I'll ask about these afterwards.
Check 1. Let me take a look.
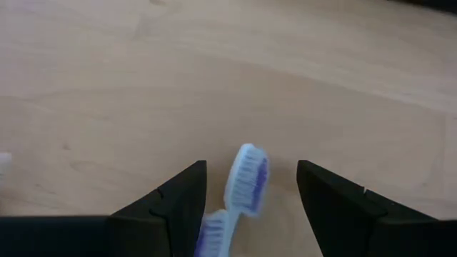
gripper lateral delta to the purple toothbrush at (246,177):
0.3 cm left
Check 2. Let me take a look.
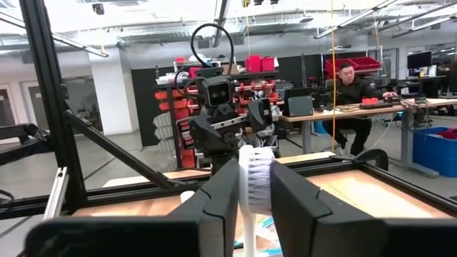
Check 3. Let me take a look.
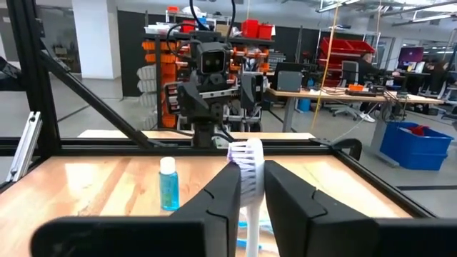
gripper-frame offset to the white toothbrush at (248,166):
0.3 cm left, 0.7 cm up, 1.0 cm back
